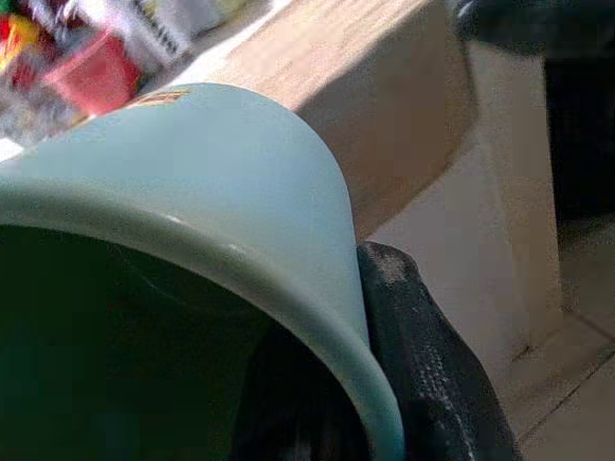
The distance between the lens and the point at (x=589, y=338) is 841 mm.
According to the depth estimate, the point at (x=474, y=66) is 422 mm from the camera.
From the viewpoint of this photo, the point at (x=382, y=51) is 357 mm away.
